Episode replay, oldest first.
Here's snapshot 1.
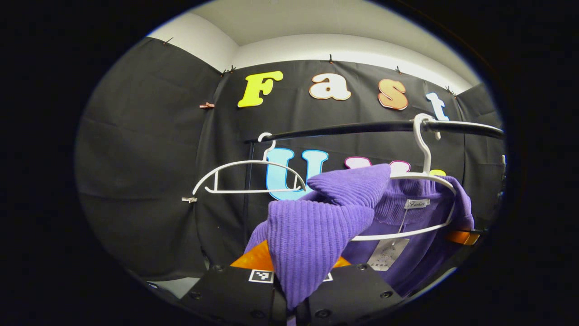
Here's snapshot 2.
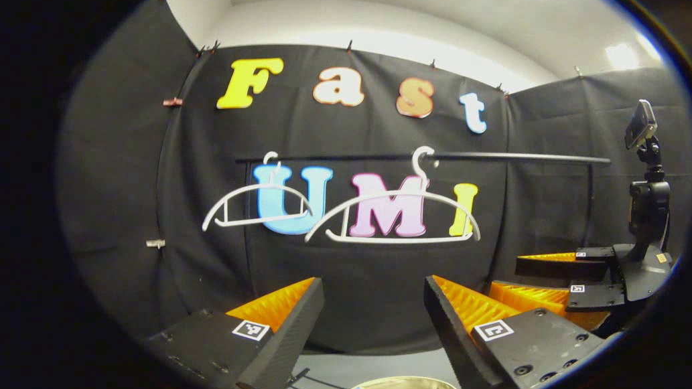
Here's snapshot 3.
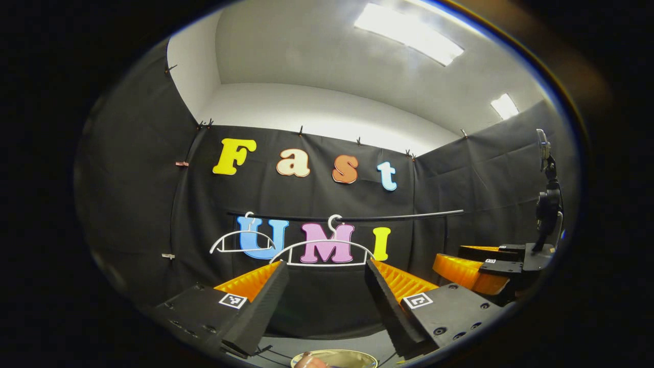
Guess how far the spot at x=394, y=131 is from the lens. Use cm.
197.4
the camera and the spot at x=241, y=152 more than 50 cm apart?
yes
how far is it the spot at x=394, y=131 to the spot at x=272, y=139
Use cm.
162.8
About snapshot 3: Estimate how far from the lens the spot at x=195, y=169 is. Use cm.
94.2
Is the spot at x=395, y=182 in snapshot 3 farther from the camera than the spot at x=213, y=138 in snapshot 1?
yes
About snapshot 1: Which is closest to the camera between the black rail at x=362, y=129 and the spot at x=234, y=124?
black rail at x=362, y=129
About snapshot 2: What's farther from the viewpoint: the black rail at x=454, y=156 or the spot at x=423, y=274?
spot at x=423, y=274
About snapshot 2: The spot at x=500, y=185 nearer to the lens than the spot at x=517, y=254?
no
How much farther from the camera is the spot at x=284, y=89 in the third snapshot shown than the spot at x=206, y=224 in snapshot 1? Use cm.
119.3
